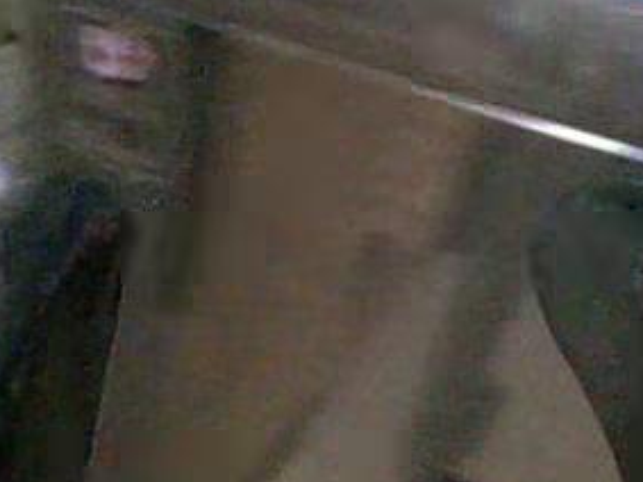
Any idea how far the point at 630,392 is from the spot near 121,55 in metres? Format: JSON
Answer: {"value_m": 0.252}
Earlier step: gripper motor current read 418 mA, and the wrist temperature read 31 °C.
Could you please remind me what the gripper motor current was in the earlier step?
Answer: The gripper motor current was 418 mA.
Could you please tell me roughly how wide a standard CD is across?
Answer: About 12 centimetres
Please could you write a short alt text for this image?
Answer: Blurry view of a dim brown surface between two dark shapes.
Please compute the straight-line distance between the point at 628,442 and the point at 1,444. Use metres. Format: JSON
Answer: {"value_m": 0.056}
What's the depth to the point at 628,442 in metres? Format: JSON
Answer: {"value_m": 0.088}
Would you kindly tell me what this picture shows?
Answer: It is a blurry, dim close-up of a brownish surface with shadows across it, dark shapes at the left and right edges, and a bright strip at the upper right.
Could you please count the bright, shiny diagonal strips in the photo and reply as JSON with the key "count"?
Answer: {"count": 1}
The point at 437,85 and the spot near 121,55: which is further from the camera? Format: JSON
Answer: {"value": "spot near 121,55"}
